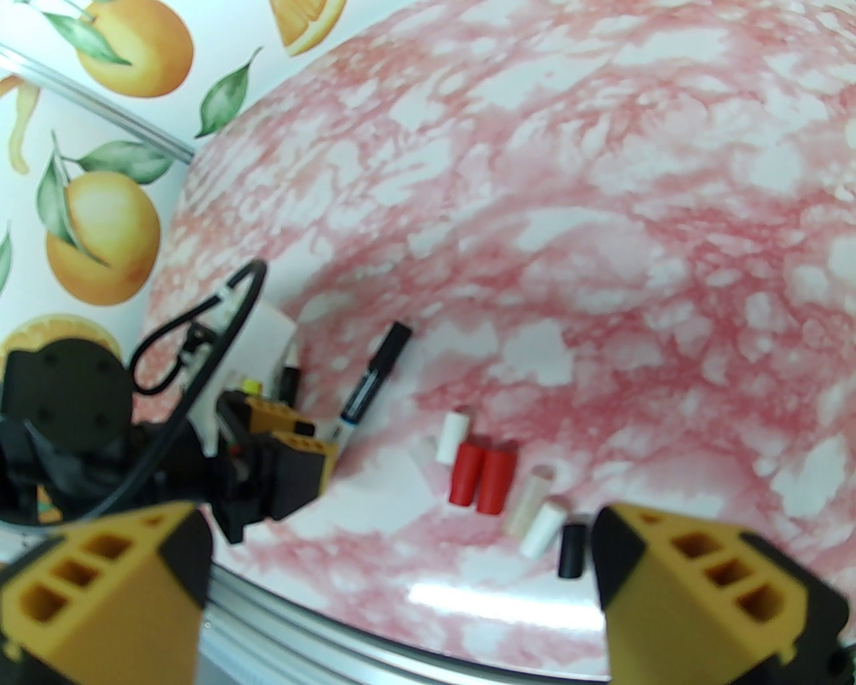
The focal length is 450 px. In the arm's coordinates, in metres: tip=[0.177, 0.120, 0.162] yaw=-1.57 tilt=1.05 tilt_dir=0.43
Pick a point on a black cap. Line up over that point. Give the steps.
Black cap: at (573, 550)
Going straight down, the gripper lands at: (586, 512)
Offset right in the picture ≈ -0.005 m
Offset up in the picture ≈ -0.020 m
Picture right, in the arm's axes = (cos(yaw), sin(yaw)) = (cos(-1.57), sin(-1.57)) = (0.001, -1.000)
Picture up, in the arm's axes = (-sin(yaw), cos(yaw)) = (1.000, 0.001)
Move = offset right · picture right + offset up · picture up = -0.005 · (0.001, -1.000) + (-0.020) · (1.000, 0.001) = (-0.020, 0.005) m
New position = tip + move = (0.177, 0.120) + (-0.020, 0.005) = (0.157, 0.125) m
Distance to move = √((-0.020)² + 0.005²) = 0.021 m
Lined up already (within 0.02 m)? 0.021 ≥ 0.02, so no
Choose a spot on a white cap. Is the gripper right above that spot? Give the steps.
White cap: at (542, 530)
Going straight down, the gripper lands at: (586, 512)
Offset right in the picture ≈ -0.022 m
Offset up in the picture ≈ -0.007 m
Picture right, in the arm's axes = (cos(yaw), sin(yaw)) = (cos(-1.57), sin(-1.57)) = (0.001, -1.000)
Picture up, in the arm's axes = (-sin(yaw), cos(yaw)) = (1.000, 0.001)
Move = offset right · picture right + offset up · picture up = -0.022 · (0.001, -1.000) + (-0.007) · (1.000, 0.001) = (-0.007, 0.022) m
New position = tip + move = (0.177, 0.120) + (-0.007, 0.022) = (0.170, 0.142) m
Distance to move = √((-0.007)² + 0.022²) = 0.023 m
Lined up (within 0.02 m)? 0.023 ≥ 0.02, so no
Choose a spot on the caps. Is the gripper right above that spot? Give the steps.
Caps: at (496, 481)
Going straight down, the gripper lands at: (586, 512)
Offset right in the picture ≈ -0.048 m
Offset up in the picture ≈ 0.023 m
Picture right, in the arm's axes = (cos(yaw), sin(yaw)) = (cos(-1.57), sin(-1.57)) = (0.001, -1.000)
Picture up, in the arm's axes = (-sin(yaw), cos(yaw)) = (1.000, 0.001)
Move = offset right · picture right + offset up · picture up = -0.048 · (0.001, -1.000) + 0.023 · (1.000, 0.001) = (0.023, 0.048) m
New position = tip + move = (0.177, 0.120) + (0.023, 0.048) = (0.200, 0.168) m
Distance to move = √(0.023² + 0.048²) = 0.053 m
Lined up (within 0.02 m)? 0.053 ≥ 0.02, so no
